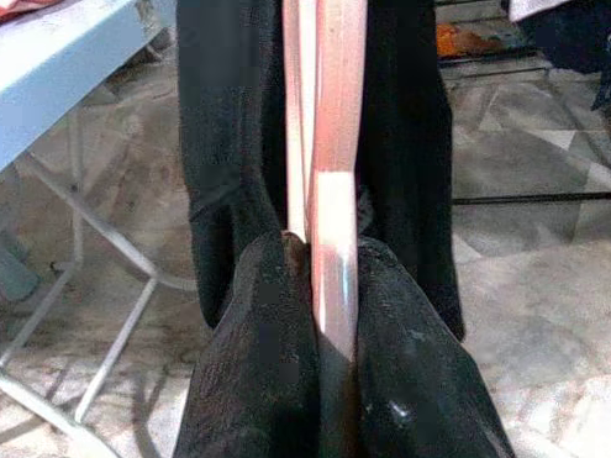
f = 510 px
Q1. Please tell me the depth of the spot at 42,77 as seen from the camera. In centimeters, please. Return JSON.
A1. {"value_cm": 35.5}

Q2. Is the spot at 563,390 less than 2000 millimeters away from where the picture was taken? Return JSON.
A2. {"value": true}

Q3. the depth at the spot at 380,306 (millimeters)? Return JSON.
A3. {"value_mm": 69}

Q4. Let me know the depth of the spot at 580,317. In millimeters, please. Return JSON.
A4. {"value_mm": 984}

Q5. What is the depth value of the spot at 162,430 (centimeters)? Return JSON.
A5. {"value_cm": 89.7}

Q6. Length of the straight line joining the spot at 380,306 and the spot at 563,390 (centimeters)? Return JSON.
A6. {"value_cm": 95.9}

